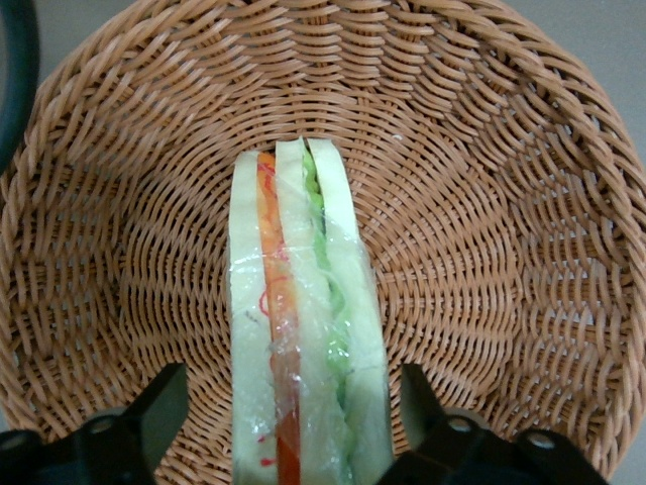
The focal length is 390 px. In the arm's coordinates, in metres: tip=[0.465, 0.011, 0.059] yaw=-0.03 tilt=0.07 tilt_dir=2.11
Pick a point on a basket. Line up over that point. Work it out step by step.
Basket: at (495, 167)
Where the gripper would land: (296, 373)
Error right in the image ≈ 0.094 m
Error up in the image ≈ 0.087 m
Image right, in the arm's axes = (cos(yaw), sin(yaw)) = (cos(-0.03), sin(-0.03)) = (1.000, -0.030)
Image up, in the arm's axes = (-sin(yaw), cos(yaw)) = (0.030, 1.000)
Move = error right × image right + error up × image up = 0.094 × (1.000, -0.030) + 0.087 × (0.030, 1.000) = (0.097, 0.084) m
Goal = tip + move = (0.465, 0.011) + (0.097, 0.084) = (0.562, 0.095) m
Length of the move = √(0.097² + 0.084²) = 0.128 m
Already lined up (within 0.02 m)? 0.128 ≥ 0.02, so no
